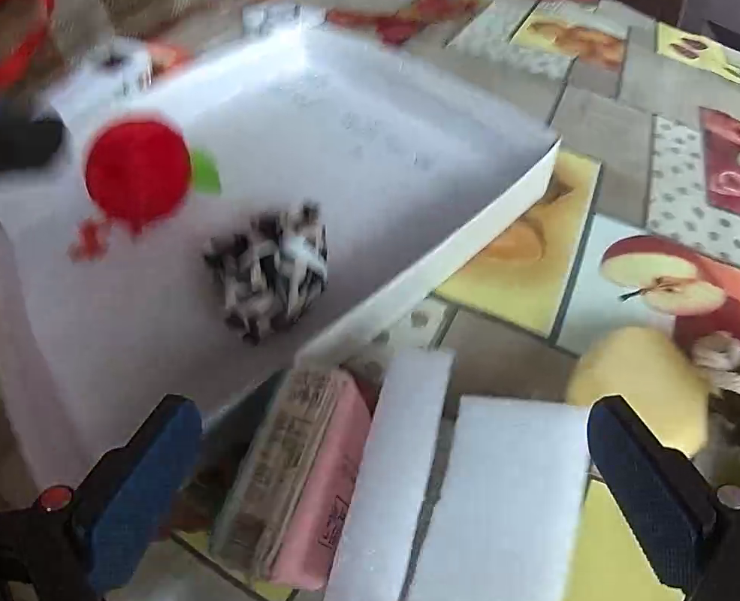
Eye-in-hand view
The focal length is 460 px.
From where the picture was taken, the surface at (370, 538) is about 11.8 cm away.
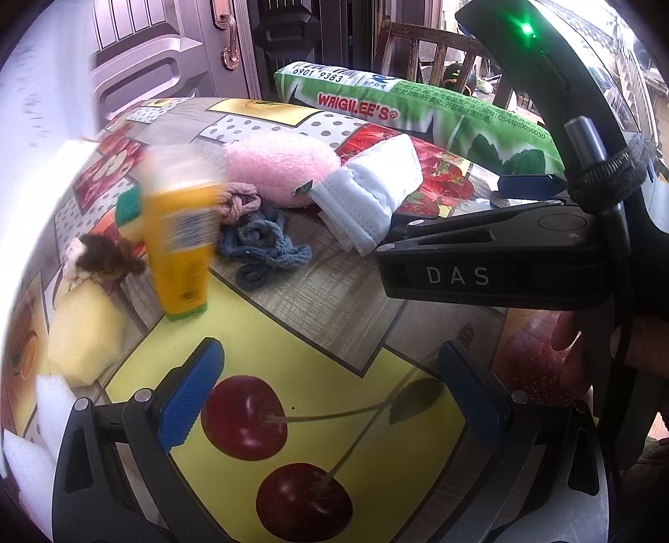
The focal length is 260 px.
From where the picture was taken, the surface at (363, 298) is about 12.7 cm away.
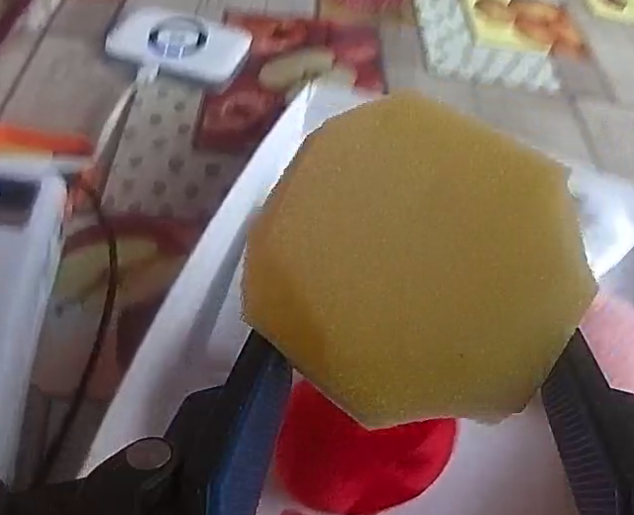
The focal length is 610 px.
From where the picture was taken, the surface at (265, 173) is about 31.3 cm away.
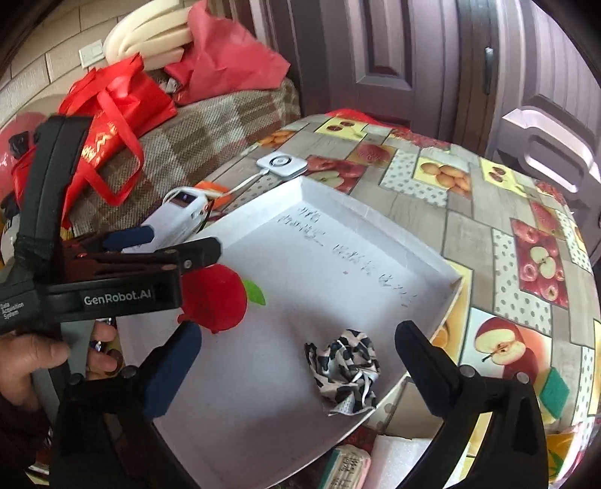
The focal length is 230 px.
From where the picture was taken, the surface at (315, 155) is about 43.5 cm away.
